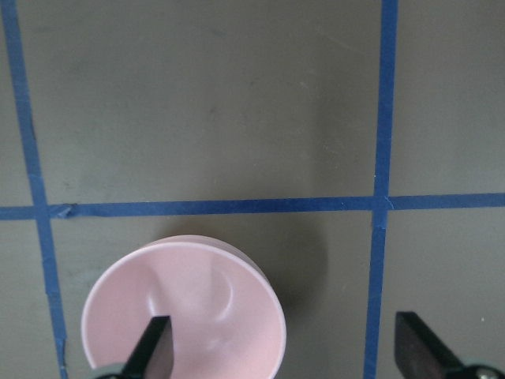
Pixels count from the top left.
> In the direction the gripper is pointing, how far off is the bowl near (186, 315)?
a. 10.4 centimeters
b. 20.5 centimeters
a.
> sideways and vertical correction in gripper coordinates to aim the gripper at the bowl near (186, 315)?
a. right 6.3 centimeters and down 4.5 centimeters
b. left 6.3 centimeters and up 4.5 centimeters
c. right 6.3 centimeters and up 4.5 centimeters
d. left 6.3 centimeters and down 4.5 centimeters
d.
